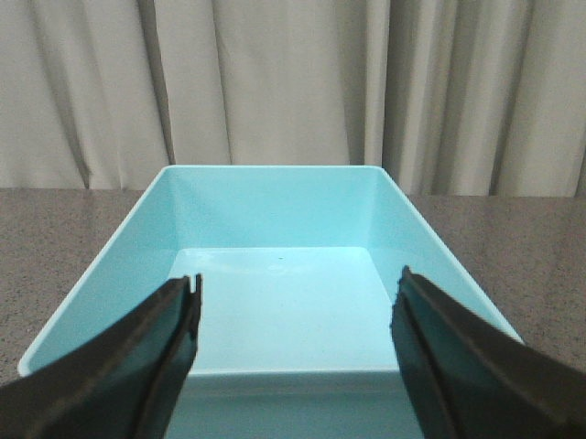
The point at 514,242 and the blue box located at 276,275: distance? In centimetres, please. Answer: 30.2cm
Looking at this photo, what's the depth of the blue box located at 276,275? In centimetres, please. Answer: 46.9cm
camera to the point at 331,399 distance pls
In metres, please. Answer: 0.212m
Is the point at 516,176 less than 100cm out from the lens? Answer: yes
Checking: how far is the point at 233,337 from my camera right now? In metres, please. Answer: 0.377m
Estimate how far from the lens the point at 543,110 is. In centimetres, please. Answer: 66.7cm
